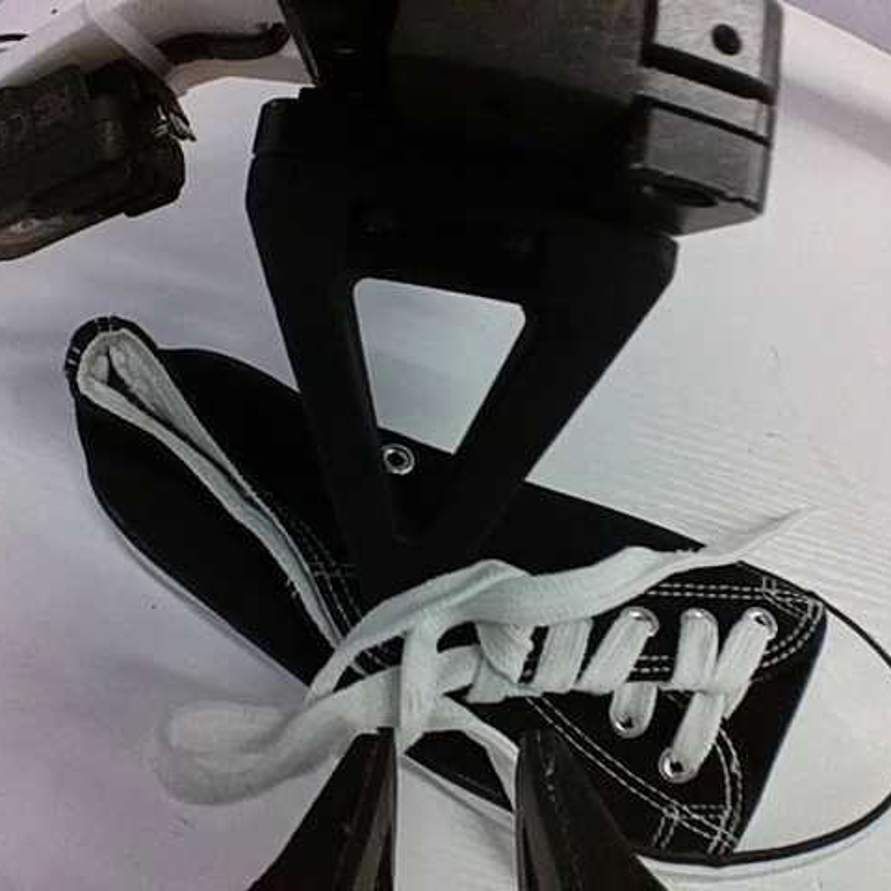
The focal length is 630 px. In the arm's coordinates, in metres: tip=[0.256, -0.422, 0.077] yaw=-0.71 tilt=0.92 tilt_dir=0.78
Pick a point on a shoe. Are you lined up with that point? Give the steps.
Shoe: pixel (737, 723)
Going straight down, the gripper lands at: (448, 747)
Error right in the image ~ 0.067 m
Error up in the image ~ 0.001 m
Image right, in the arm's axes = (cos(yaw), sin(yaw)) = (cos(-0.71), sin(-0.71)) = (0.758, -0.652)
Image up, in the arm's axes = (-sin(yaw), cos(yaw)) = (0.652, 0.758)
Move = error right * image right + error up * image up = 0.067 * (0.758, -0.652) + 0.001 * (0.652, 0.758) = (0.051, -0.043) m
Goal = tip + move = (0.256, -0.422) + (0.051, -0.043) = (0.307, -0.465) m
Distance to move = sqrt(0.051**2 + (-0.043)**2) = 0.067 m
Lined up (within 0.02 m)? 0.067 >= 0.02, so no
